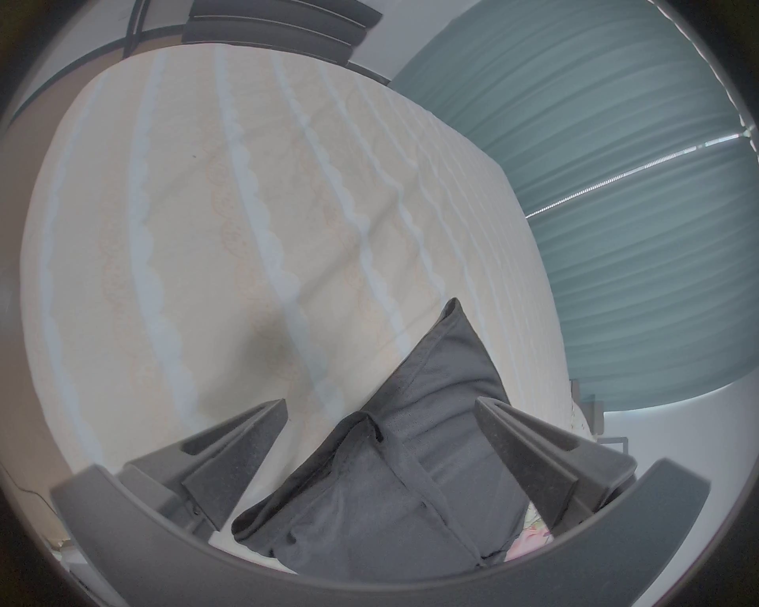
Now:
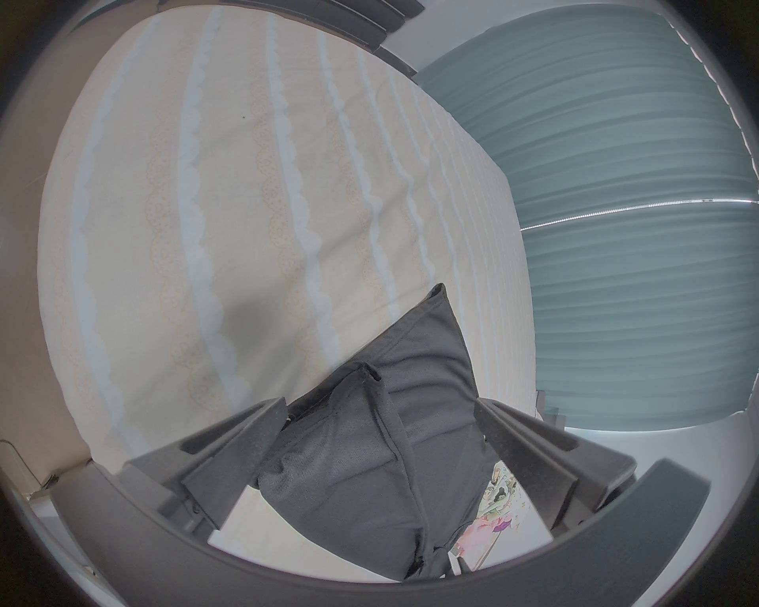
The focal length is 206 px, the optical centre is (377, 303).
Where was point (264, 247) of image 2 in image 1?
[232, 303]
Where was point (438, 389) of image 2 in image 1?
[467, 417]
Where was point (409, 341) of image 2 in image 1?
[426, 374]
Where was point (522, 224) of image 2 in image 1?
[527, 211]
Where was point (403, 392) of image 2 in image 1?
[426, 432]
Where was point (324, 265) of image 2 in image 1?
[309, 309]
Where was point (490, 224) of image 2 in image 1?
[496, 218]
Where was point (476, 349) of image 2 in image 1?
[504, 359]
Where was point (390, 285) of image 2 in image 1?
[395, 314]
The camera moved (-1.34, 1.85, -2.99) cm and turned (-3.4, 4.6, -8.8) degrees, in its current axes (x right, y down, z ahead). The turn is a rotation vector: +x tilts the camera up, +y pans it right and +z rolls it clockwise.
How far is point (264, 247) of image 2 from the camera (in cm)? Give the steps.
Same point in image 1: (232, 303)
Lens distortion: too large to triangulate
Estimated depth ≈ 12.6 cm
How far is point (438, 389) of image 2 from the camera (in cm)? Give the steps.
Same point in image 1: (467, 417)
Lens distortion: too large to triangulate
Estimated depth ≈ 25.1 cm
